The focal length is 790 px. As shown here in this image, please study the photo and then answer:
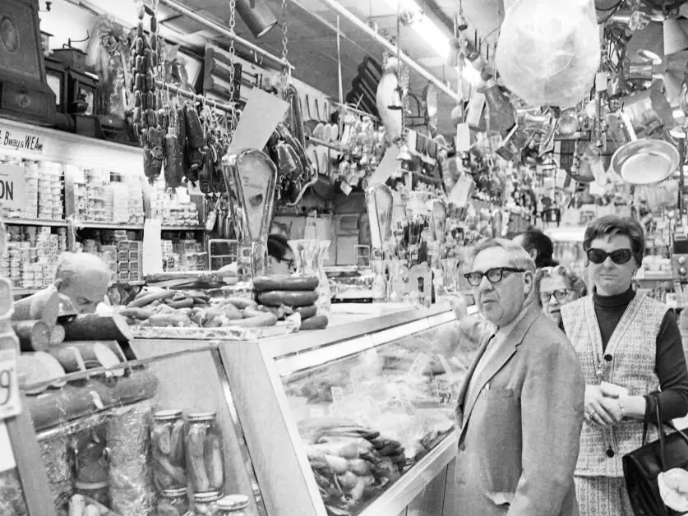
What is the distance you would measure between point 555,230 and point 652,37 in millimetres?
5406

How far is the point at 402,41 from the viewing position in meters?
9.10

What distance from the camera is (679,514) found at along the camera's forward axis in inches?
105

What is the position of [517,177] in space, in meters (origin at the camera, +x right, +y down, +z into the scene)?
(2.32, -1.07, 10.68)

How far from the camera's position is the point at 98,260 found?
3417 mm

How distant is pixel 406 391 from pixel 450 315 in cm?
103

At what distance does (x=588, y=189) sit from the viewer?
11459mm

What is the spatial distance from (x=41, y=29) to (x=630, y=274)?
560 centimetres

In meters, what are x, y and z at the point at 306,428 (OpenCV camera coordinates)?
(-0.12, 0.54, 2.49)

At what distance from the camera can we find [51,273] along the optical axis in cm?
624

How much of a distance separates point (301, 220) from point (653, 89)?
22.5ft

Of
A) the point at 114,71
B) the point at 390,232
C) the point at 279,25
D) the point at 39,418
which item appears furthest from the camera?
the point at 279,25

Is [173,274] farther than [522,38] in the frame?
Yes

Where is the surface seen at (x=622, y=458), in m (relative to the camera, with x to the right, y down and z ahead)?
(0.94, 0.68, 2.69)

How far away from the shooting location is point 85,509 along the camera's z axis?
64.1 inches

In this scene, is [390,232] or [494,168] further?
[494,168]

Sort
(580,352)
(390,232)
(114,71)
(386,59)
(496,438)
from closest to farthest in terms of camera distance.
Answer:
(496,438), (580,352), (390,232), (386,59), (114,71)

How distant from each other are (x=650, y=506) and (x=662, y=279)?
1078cm

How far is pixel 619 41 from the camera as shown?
4.36 meters

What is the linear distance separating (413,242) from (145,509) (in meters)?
2.52

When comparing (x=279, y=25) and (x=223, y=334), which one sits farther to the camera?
(x=279, y=25)

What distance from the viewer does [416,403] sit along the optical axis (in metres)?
3.33

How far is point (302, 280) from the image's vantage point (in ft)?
8.09
